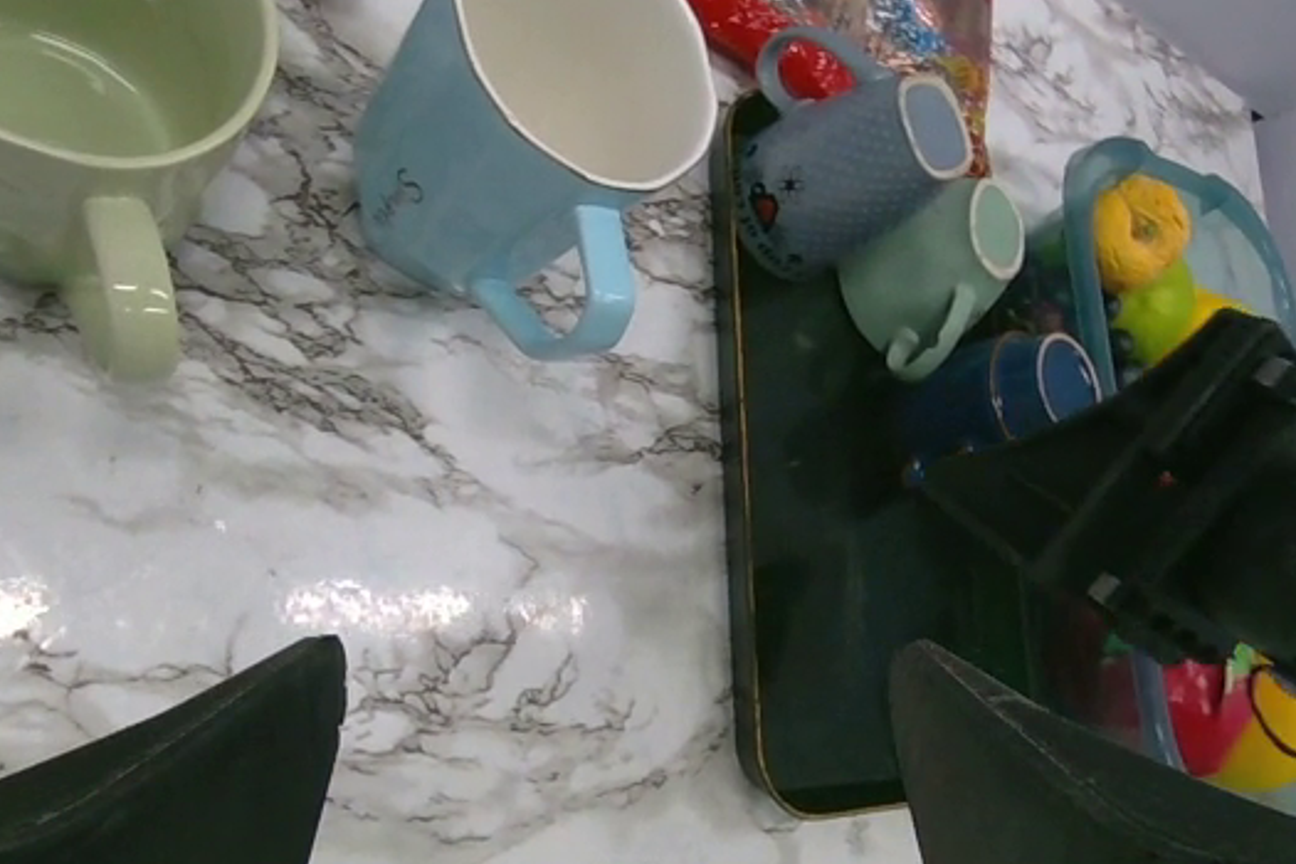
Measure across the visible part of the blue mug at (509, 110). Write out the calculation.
True size ≈ 7.8 cm
Edge pixels: (398, 54), (663, 187)
Size in pixels = √((663 - 398)² + (187 - 54)²) = 297 px
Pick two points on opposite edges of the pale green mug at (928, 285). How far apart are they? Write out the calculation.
True size ≈ 9.2 cm
Edge pixels: (862, 335), (1021, 217)
Size in pixels = √((1021 - 862)² + (335 - 217)²) = 198 px
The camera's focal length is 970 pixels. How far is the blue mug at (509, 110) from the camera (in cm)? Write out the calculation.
Depth = focal length × true size / size in pixels = 970 × 7.8 / 297 = 25.5 cm
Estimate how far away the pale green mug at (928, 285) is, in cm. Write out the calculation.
Depth = focal length × true size / size in pixels = 970 × 9.2 / 198 = 45.1 cm
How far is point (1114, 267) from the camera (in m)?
0.495
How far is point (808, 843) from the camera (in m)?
0.407
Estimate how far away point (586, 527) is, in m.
0.365
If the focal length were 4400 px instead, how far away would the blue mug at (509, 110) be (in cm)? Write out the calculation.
Depth = focal length × true size / size in pixels = 4400 × 7.8 / 297 = 115.6 cm
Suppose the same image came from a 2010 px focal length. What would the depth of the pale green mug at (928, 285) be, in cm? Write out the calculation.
Depth = focal length × true size / size in pixels = 2010 × 9.2 / 198 = 93.4 cm
